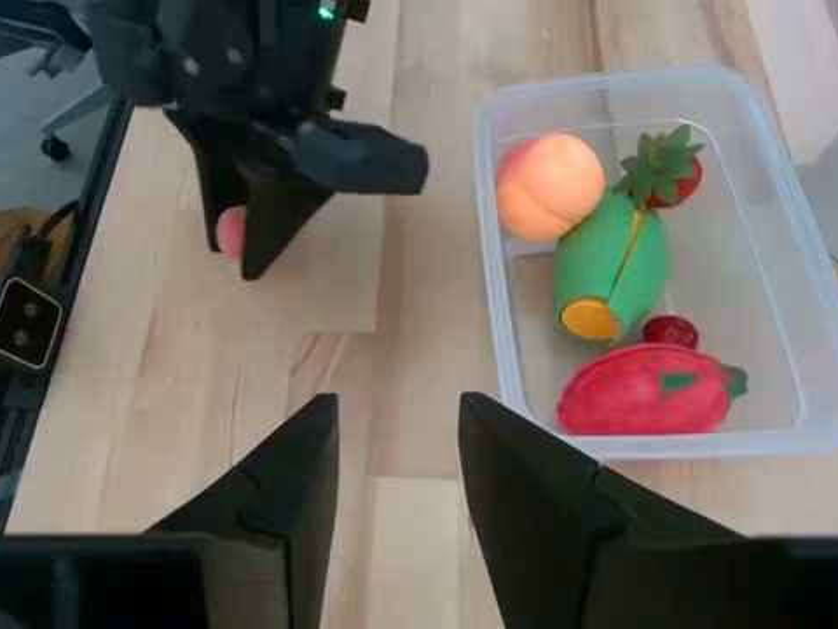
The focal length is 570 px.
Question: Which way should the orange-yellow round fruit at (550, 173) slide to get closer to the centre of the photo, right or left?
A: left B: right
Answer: A

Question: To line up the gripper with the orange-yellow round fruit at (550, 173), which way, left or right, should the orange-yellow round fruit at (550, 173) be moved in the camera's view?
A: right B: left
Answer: B

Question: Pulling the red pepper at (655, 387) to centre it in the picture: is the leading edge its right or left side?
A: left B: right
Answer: A

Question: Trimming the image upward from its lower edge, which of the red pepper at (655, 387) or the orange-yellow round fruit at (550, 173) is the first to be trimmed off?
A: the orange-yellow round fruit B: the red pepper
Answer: B

